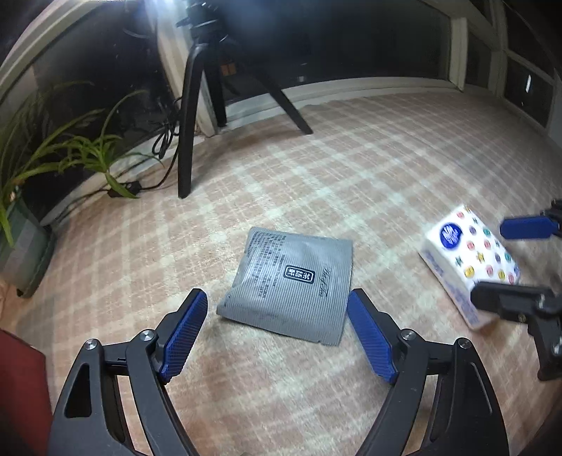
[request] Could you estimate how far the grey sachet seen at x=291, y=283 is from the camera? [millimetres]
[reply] It's about 126 millimetres away.
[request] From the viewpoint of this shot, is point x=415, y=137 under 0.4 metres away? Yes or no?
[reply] yes
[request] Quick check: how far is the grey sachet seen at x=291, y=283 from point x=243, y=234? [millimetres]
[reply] Roughly 59 millimetres in a straight line.
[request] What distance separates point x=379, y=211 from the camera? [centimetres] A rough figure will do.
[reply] Looks like 16 centimetres.
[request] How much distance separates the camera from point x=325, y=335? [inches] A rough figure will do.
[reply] Approximately 4 inches.
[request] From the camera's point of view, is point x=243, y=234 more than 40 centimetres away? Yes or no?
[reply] no
